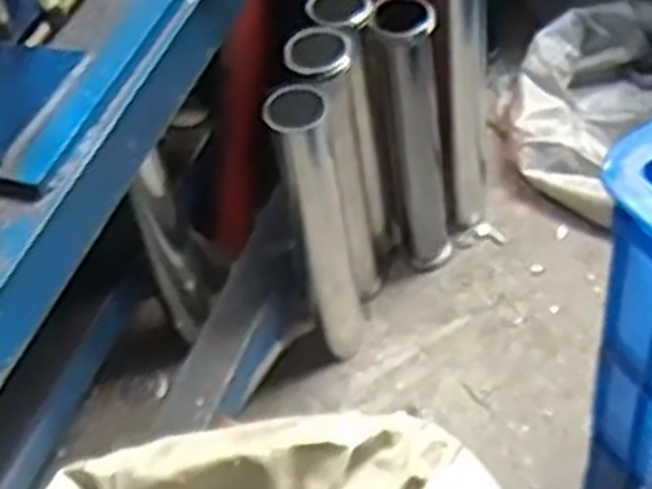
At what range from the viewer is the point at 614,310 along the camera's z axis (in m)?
0.727

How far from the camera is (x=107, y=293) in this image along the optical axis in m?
1.040

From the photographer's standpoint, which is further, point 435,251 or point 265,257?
point 435,251

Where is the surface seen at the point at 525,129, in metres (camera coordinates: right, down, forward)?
(0.237, -0.136, 1.214)

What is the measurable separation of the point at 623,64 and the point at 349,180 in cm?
45.2

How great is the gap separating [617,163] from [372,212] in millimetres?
538

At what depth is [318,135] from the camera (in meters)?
0.895

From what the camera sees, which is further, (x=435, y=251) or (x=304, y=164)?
(x=435, y=251)

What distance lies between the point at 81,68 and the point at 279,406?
50.7 cm

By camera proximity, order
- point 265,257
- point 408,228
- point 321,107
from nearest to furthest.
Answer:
point 321,107 → point 265,257 → point 408,228

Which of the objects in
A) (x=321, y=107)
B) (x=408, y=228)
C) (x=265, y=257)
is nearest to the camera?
(x=321, y=107)

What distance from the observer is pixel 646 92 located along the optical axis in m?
1.261

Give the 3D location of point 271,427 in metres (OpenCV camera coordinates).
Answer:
(-0.032, 0.113, 0.672)

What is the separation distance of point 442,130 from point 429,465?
0.511m

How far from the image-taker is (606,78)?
1.264m

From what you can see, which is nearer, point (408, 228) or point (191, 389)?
point (191, 389)

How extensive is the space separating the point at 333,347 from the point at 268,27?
34.6 cm

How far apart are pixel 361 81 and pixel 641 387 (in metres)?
0.394

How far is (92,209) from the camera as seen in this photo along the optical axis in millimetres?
681

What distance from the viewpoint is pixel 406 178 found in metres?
1.103

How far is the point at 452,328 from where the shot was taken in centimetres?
113.7

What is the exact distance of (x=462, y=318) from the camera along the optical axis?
1.143m

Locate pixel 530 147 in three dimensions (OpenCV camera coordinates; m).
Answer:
(0.242, -0.114, 1.214)
